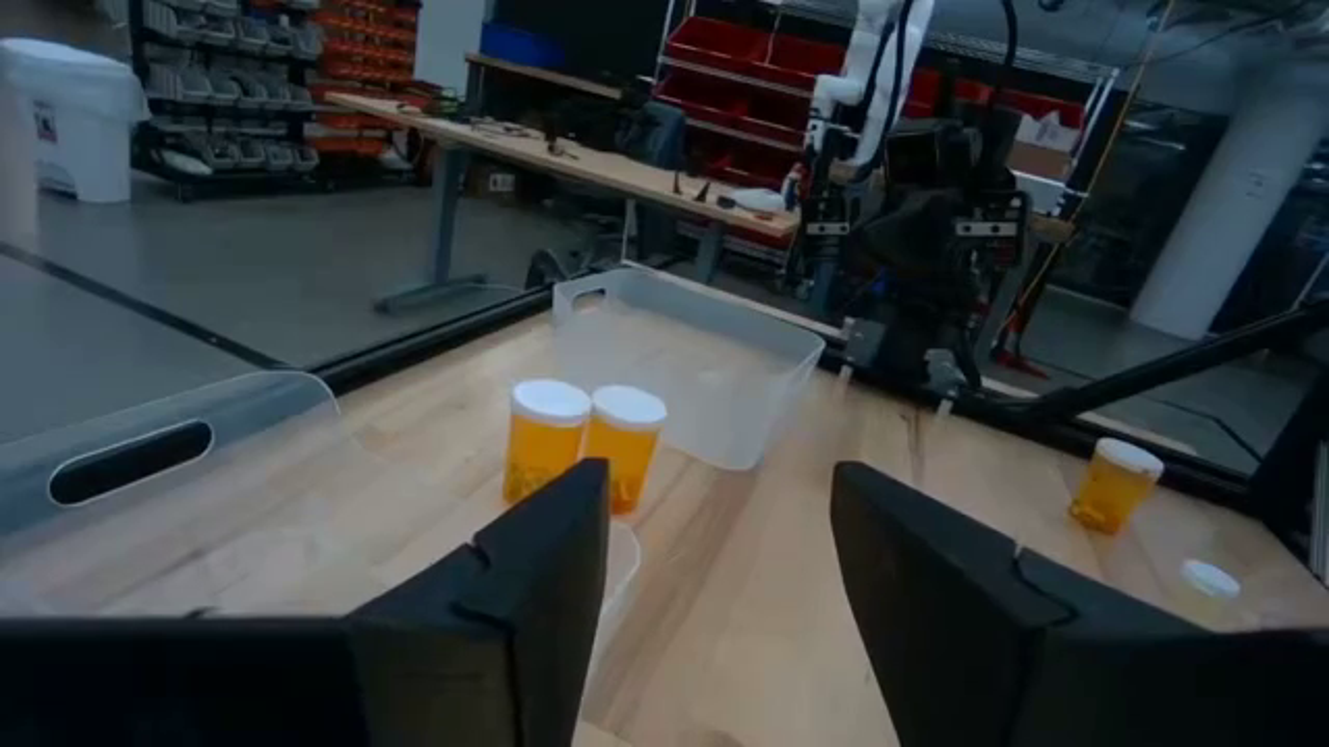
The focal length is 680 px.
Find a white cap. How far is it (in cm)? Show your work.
Location: (630, 405)
Opposite edges: (594, 408), (665, 408)
Span in the image = 665 - 594 = 71 px
Physical span: about 4.3 cm
Distance = focal length * physical span / span in the image = 680 * 4.3 / 71 = 41.2 cm
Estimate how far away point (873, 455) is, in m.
0.57
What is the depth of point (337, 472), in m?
0.38
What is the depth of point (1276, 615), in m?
0.48
